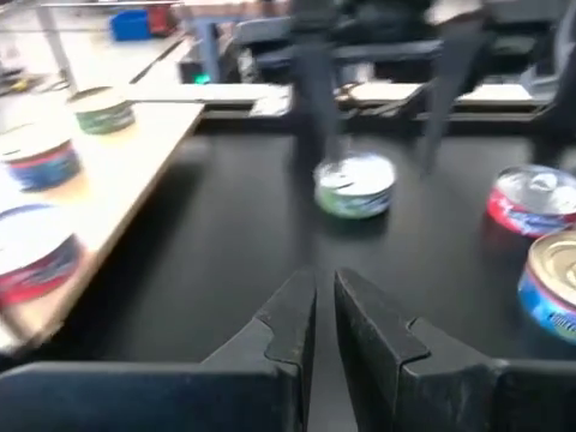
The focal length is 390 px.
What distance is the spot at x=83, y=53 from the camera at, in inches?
~144.1 inches
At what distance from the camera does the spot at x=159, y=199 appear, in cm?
~46.2 centimetres
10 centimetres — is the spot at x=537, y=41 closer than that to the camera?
No
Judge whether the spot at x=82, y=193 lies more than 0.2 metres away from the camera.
Yes
